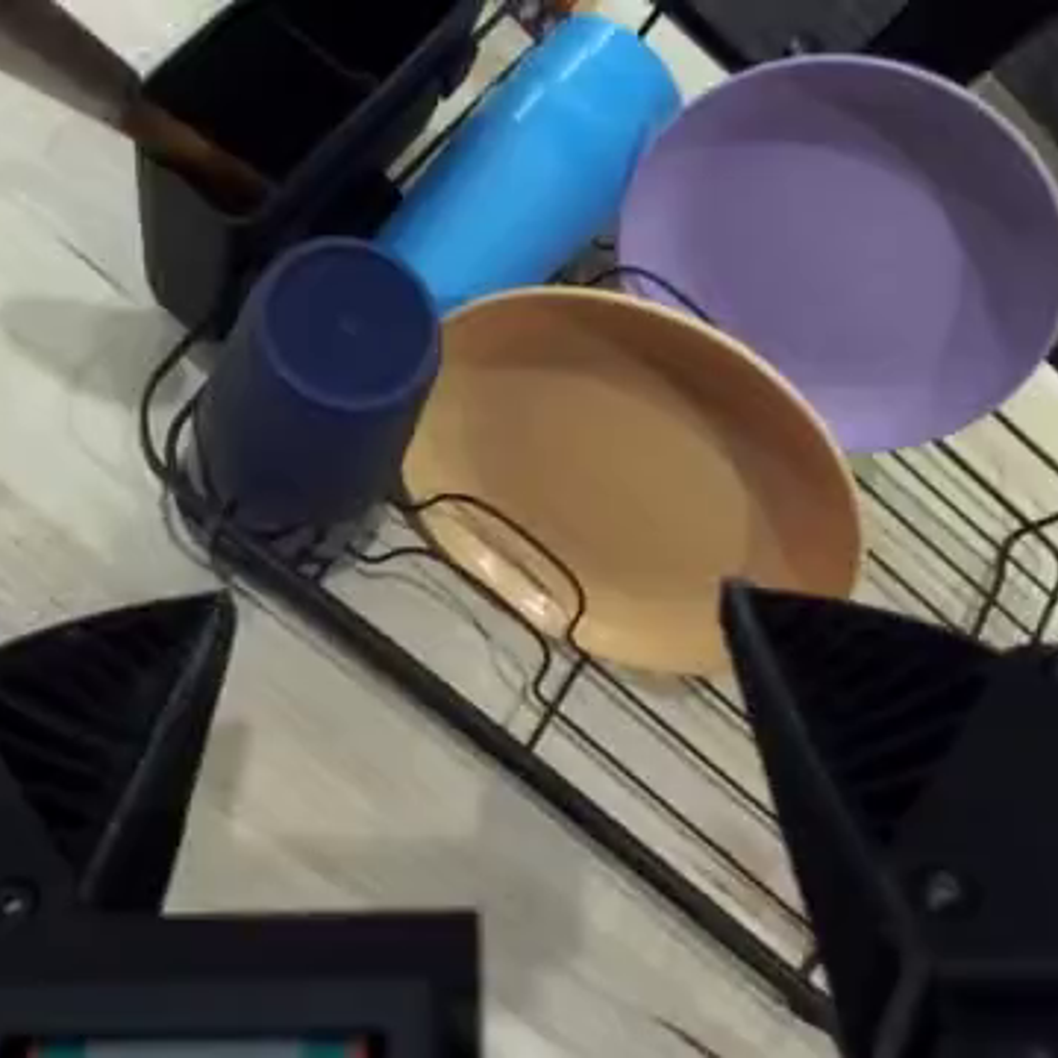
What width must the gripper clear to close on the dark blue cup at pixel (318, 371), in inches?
2.4 in

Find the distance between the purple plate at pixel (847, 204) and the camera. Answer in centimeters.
42.8 cm

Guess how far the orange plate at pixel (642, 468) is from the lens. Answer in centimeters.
38.6 cm

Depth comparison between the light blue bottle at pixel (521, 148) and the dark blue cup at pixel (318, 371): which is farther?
the light blue bottle

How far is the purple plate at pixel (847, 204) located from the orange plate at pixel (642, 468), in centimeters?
14.5 cm

